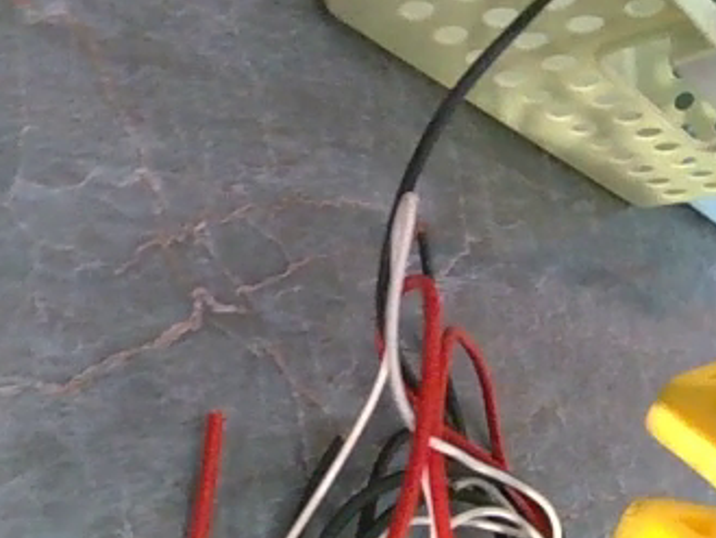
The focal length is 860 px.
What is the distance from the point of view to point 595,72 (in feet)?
0.805

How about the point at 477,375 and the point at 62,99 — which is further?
the point at 477,375

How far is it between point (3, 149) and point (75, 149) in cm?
1.5

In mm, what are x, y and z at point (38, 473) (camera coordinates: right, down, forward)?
(-58, 37, 151)

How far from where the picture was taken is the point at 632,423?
32.7 cm

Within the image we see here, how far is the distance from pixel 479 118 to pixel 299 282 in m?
0.104

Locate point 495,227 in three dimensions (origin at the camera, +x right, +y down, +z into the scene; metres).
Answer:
(0.044, -0.013, 0.278)

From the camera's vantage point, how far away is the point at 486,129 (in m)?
0.284

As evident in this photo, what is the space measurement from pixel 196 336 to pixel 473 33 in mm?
111

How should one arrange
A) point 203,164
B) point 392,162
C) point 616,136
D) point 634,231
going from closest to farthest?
point 203,164, point 392,162, point 616,136, point 634,231

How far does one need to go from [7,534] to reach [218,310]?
2.54 inches

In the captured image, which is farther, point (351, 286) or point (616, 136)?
point (616, 136)

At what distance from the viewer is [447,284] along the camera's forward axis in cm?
25.3

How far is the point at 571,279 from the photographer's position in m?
0.310

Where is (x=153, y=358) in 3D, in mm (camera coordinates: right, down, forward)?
(-42, 18, 174)

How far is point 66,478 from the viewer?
155mm

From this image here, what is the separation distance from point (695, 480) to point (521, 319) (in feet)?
0.464

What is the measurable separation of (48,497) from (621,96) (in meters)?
0.195

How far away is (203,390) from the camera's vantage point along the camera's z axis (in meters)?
0.182

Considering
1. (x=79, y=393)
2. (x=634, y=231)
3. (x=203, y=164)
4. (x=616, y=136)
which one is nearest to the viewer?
(x=79, y=393)

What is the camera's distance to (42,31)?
0.168 metres

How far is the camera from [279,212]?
20.7 cm

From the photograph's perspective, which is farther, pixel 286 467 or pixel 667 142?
pixel 667 142
